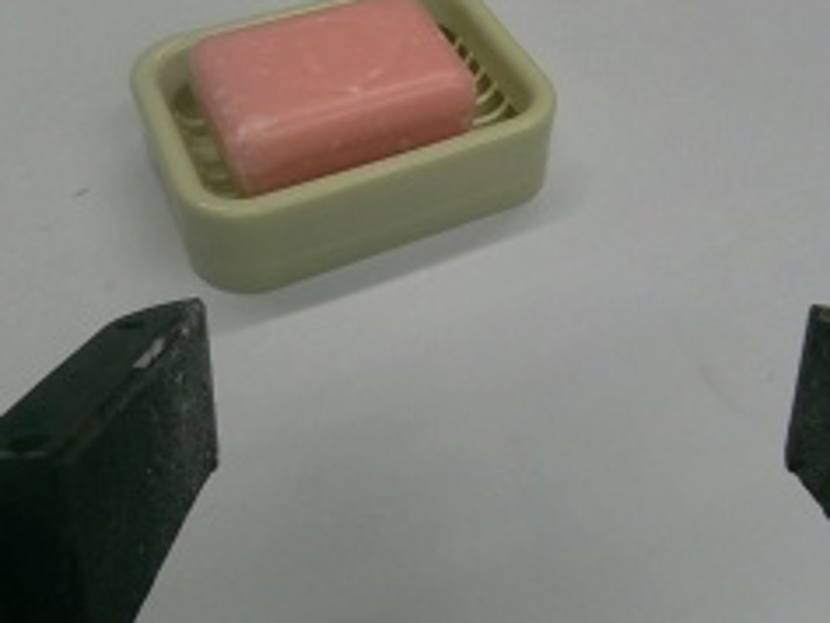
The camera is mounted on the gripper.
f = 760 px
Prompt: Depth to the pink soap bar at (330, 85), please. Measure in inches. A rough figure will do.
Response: 9 inches

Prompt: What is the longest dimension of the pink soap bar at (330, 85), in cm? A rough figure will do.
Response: 7 centimeters

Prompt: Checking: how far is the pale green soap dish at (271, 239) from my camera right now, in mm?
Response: 215 millimeters

